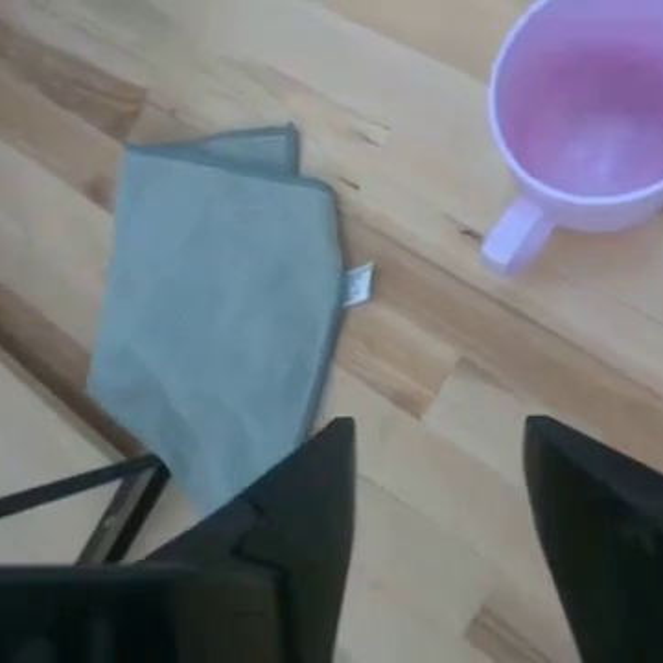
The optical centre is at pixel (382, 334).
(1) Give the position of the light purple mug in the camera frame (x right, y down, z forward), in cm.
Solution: 11.2, -11.6, 29.0
